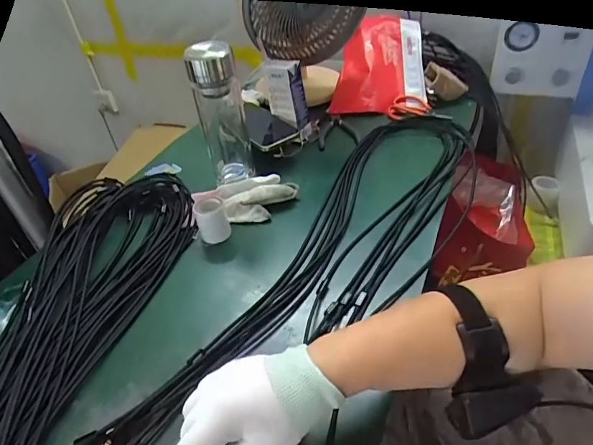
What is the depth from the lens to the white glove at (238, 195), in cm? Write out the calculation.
Opposite edges: (191, 195), (298, 187)
Real size across the line of sight: about 15.7 cm
Size in pixels = sqrt((298 - 191)^2 + (195 - 187)^2) = 107 px
Focal length: about 420 px
Depth = focal length * real size / size in pixels = 420 * 15.7 / 107 = 61.6 cm
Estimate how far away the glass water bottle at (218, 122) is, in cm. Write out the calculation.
Opposite edges: (204, 41), (239, 181)
Real size across the line of sight: about 21.2 cm
Size in pixels = sqrt((239 - 204)^2 + (181 - 41)^2) = 144 px
Depth = focal length * real size / size in pixels = 420 * 21.2 / 144 = 61.8 cm
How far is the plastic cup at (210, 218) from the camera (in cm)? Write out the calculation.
Opposite edges: (206, 198), (217, 244)
Real size across the line of sight: about 6.4 cm
Size in pixels = sqrt((217 - 206)^2 + (244 - 198)^2) = 47 px
Depth = focal length * real size / size in pixels = 420 * 6.4 / 47 = 57.2 cm
